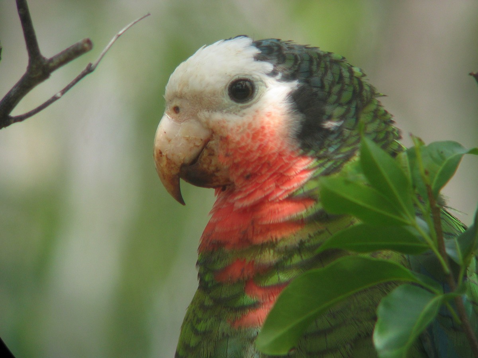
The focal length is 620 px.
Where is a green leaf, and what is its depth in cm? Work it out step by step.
Location: (377, 239)
Edge pixels: (325, 241), (427, 245)
Size in pixels = sqrt((427 - 325)^2 + (245 - 241)^2) = 102 px
Real size: about 3.4 cm
Depth = focal length * real size / size in pixels = 620 * 3.4 / 102 = 20.7 cm
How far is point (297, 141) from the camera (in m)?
0.30
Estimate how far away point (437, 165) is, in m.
0.21
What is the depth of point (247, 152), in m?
0.31
